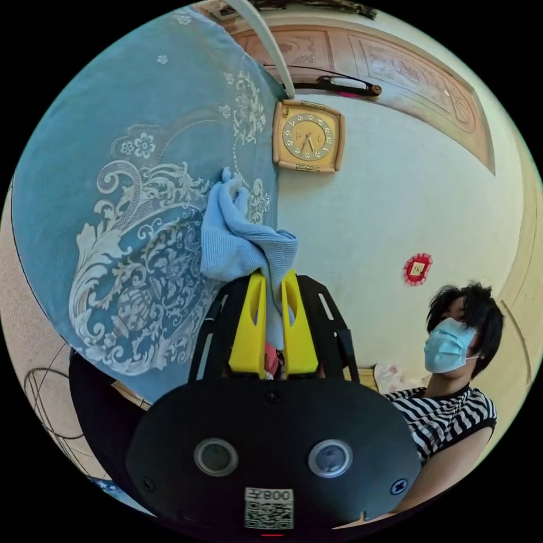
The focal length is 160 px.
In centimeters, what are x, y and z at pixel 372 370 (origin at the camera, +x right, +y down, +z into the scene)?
(128.4, 123.0, 160.8)

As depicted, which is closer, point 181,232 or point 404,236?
point 181,232

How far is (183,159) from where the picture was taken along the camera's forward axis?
0.189 meters

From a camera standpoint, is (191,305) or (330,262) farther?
(330,262)

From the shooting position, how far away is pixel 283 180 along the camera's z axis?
76.4 centimetres

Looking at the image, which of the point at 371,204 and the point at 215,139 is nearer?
the point at 215,139

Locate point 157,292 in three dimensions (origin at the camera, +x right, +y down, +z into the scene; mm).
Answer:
(-179, 25, 205)

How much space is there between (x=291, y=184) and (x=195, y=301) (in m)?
0.755

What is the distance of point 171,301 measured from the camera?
23.8 cm

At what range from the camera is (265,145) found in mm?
488

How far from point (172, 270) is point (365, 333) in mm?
1583

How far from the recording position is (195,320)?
31.3 cm

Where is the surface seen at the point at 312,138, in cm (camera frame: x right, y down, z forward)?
(18.1, -64.4, 56.0)

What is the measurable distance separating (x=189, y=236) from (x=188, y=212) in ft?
0.139

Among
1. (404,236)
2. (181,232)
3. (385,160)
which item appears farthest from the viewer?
(404,236)

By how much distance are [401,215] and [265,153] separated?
2.636 feet

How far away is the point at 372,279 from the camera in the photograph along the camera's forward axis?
971 millimetres

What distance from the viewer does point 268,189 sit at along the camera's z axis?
2.089 ft

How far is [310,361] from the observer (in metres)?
0.063

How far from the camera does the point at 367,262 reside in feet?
2.992

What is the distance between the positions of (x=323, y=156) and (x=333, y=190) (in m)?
0.189

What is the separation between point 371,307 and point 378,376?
1.182 meters

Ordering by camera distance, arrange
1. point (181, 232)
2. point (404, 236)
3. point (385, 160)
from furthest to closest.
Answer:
point (404, 236) > point (385, 160) > point (181, 232)
